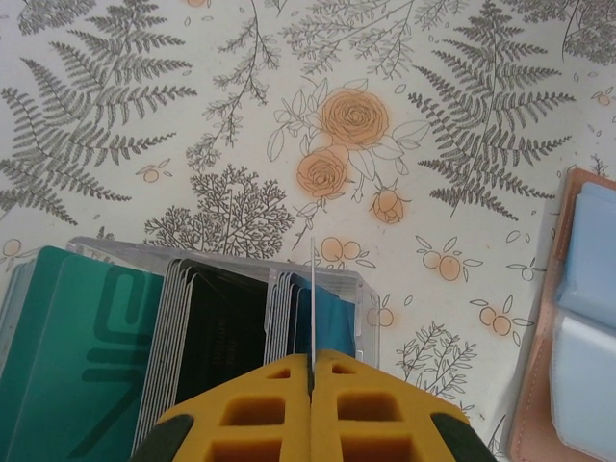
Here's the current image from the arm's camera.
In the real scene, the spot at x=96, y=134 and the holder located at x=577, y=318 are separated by 10.4 inches, point to point.
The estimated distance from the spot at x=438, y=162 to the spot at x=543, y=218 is 2.5 inches.
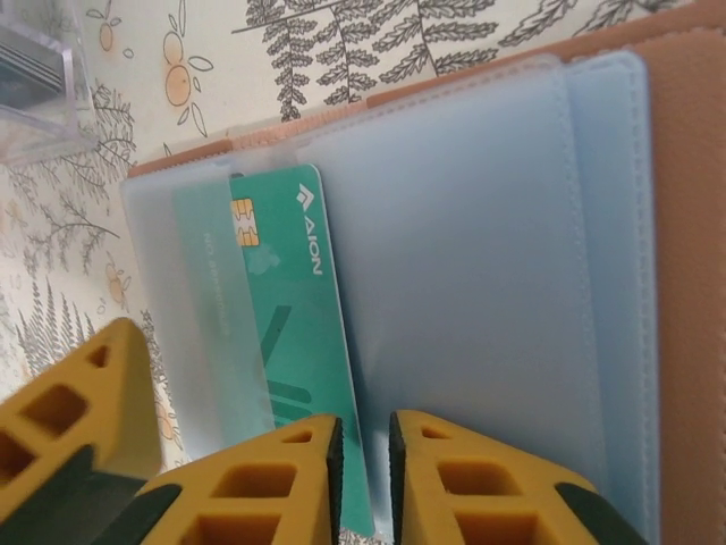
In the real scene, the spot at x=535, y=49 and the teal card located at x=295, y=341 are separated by 2.9 inches, point to point.
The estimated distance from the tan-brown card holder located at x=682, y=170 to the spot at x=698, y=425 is 1.4 inches.
